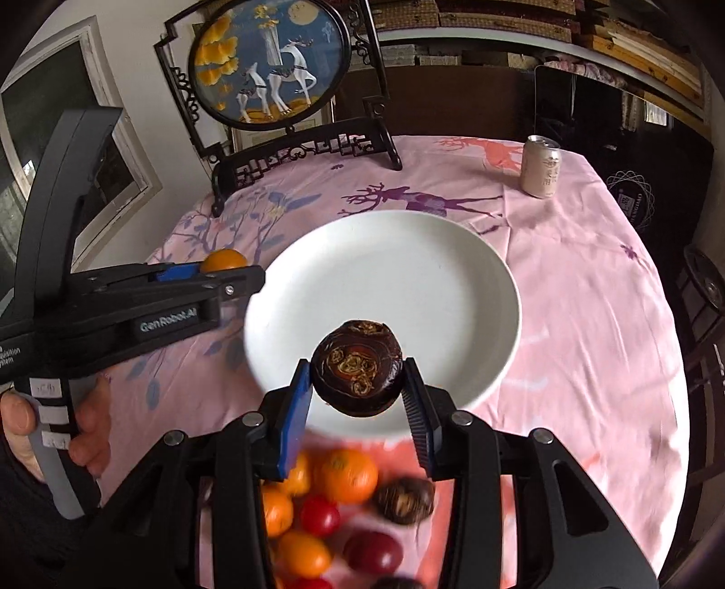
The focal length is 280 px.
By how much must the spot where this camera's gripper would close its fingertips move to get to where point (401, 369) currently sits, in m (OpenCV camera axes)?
(0.017, -0.005, -0.015)

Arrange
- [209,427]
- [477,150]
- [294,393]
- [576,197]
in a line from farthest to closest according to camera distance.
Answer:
[477,150] > [576,197] > [209,427] > [294,393]

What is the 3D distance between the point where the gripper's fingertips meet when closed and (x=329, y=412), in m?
0.09

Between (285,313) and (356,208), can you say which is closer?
(285,313)

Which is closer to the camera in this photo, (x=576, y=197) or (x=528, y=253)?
(x=528, y=253)

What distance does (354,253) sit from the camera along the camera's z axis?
0.32 metres

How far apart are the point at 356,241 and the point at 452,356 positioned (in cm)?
17.4

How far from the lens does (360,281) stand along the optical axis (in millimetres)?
296

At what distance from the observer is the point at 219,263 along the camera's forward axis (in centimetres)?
16.2

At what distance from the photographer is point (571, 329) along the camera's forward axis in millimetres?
209

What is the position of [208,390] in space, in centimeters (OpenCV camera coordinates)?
(-15.6, 9.8, 24.8)

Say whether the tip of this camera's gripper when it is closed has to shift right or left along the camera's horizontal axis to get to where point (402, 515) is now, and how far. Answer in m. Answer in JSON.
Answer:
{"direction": "right", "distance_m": 0.028}

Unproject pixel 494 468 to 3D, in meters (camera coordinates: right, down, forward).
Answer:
(0.034, 0.044, 0.054)

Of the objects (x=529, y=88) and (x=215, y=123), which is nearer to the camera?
(x=529, y=88)

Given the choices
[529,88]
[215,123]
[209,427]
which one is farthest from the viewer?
[215,123]

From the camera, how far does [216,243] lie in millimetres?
430

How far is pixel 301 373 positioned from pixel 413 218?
0.25 metres

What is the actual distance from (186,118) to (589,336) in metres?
0.72

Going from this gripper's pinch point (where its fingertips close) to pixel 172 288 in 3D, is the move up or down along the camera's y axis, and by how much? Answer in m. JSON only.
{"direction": "up", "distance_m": 0.039}

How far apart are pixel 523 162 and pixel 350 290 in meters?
0.34

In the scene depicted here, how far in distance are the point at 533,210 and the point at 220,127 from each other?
1585 mm

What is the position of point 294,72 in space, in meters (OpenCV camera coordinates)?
(-0.116, -0.405, 0.375)

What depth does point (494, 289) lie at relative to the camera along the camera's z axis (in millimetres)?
237

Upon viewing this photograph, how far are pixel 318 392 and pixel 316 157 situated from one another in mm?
585

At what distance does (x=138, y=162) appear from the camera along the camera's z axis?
92.4cm

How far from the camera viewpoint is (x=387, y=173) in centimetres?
46.2

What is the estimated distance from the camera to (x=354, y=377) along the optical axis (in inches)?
4.28
